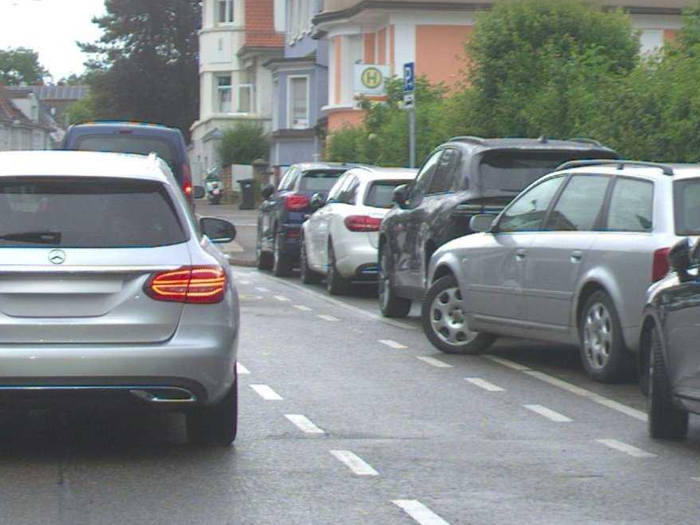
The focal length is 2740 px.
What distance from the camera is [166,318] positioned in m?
12.4

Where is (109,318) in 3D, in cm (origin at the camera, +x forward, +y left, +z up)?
(1240, 108, -25)

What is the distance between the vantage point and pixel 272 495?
1116cm

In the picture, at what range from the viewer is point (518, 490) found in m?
11.3

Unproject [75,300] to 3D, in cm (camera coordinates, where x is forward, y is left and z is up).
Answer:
(1240, 123, -17)

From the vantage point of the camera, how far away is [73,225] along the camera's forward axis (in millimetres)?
12391

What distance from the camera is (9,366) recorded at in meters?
12.3

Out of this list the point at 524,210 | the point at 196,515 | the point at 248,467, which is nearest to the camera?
the point at 196,515

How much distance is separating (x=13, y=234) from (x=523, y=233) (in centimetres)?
772

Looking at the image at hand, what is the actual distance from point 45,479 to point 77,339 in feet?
2.20

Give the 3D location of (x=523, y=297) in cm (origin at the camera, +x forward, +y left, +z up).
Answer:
(1982, -125, -25)

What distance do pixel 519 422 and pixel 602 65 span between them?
19.2m

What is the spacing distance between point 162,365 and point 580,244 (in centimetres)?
695

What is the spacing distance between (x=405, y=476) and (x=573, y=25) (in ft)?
92.4

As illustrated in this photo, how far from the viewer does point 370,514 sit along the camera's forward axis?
35.2 feet

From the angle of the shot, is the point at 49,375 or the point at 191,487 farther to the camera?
the point at 49,375

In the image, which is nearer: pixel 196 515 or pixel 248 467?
pixel 196 515

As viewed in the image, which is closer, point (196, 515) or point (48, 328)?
point (196, 515)

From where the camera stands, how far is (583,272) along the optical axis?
18.6 m

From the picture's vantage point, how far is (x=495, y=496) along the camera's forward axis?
450 inches

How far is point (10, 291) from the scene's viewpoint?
12.4 m

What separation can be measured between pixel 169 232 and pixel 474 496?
81.2 inches

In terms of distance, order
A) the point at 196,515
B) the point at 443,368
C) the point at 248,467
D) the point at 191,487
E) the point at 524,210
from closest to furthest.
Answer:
the point at 196,515 < the point at 191,487 < the point at 248,467 < the point at 443,368 < the point at 524,210
